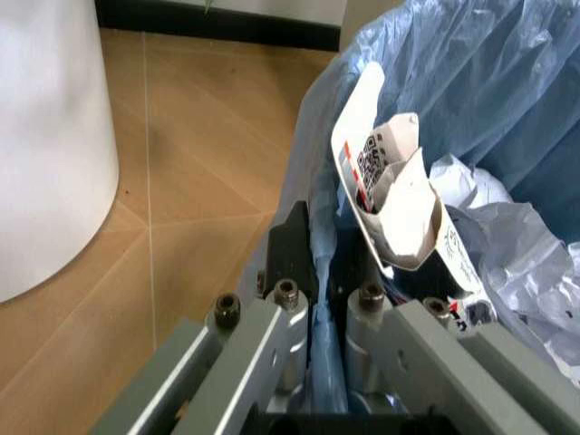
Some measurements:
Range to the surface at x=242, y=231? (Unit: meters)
Around 0.532 metres.
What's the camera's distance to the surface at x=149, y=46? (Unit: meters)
Around 0.693 metres.
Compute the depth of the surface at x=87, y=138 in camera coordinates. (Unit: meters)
Around 0.367 metres.
